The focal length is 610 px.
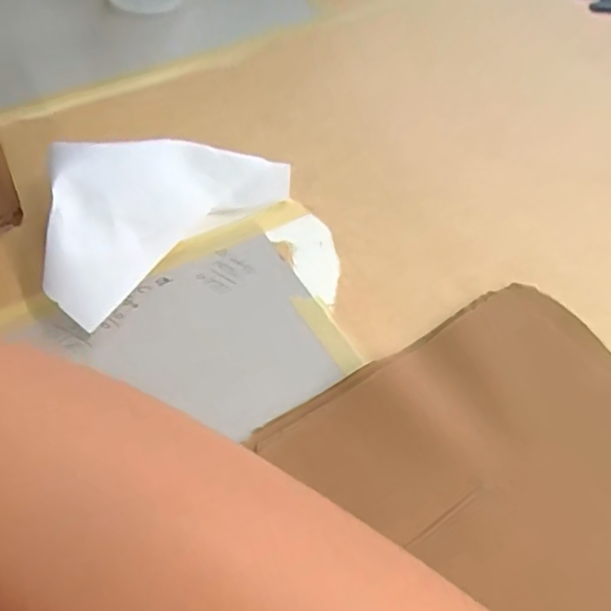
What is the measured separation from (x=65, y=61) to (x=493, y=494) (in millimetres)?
542

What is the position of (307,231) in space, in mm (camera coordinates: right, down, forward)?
(2, -47, 390)

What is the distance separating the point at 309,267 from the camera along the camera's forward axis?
1.225ft

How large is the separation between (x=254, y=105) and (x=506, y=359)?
27.5 centimetres

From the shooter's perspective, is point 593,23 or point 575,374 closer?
point 575,374

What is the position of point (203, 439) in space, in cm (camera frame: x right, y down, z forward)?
(-2.6, 3.5, 15.6)

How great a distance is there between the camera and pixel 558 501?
11.43 inches

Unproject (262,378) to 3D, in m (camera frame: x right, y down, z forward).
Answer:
(-0.024, 0.040, 0.329)

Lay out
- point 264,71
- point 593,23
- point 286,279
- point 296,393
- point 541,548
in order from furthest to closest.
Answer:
point 593,23 > point 264,71 > point 286,279 > point 296,393 > point 541,548

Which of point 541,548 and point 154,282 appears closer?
point 541,548

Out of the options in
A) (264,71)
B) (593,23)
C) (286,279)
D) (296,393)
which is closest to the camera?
(296,393)

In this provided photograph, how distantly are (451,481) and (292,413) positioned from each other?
8.6 cm

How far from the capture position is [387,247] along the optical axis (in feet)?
1.265

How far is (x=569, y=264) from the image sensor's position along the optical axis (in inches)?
15.22

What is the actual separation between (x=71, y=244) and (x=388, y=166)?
210mm

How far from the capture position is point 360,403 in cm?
31.3

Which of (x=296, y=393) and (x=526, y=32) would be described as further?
(x=526, y=32)

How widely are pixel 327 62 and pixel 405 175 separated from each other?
12.0cm

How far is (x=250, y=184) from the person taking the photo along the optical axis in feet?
1.296

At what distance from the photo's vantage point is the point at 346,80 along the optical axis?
17.67 inches

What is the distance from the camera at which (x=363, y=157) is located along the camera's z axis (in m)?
0.416

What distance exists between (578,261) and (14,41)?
500 mm

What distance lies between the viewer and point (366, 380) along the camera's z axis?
1.047 feet
